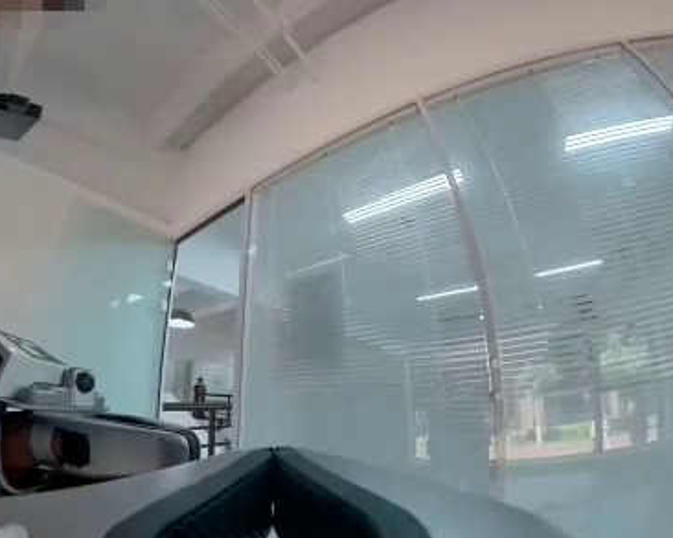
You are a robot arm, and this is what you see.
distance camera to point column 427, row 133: 3.9ft.
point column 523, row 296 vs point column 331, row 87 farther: Point column 331, row 87.
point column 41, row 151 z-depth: 4.2ft.
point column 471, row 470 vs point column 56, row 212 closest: Point column 471, row 470.
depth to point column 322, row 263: 4.0ft.
